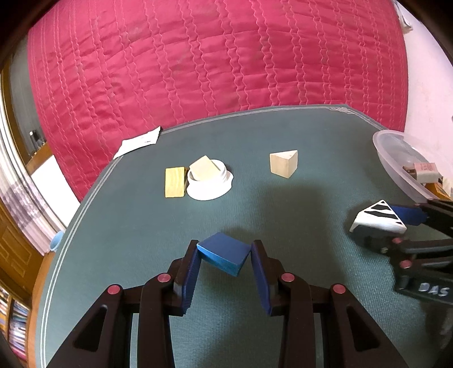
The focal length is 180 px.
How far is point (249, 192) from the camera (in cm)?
21.3
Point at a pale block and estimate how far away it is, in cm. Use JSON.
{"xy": [203, 168], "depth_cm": 22.3}
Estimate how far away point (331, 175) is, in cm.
20.7
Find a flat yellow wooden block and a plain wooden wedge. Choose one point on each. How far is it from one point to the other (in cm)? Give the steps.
Flat yellow wooden block: pixel (175, 182), depth ≈ 23.2 cm
Plain wooden wedge: pixel (283, 163), depth ≈ 20.7 cm
Offset in the image plane ≈ 14.3 cm
Depth offset = 23.2 - 20.7 = 2.5 cm
Total distance = sqrt(offset in the image plane^2 + depth offset^2) = sqrt(14.3^2 + 2.5^2) = 14.5 cm
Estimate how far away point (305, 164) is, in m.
0.234
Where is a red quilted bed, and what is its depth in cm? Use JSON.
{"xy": [212, 57], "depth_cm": 37.3}
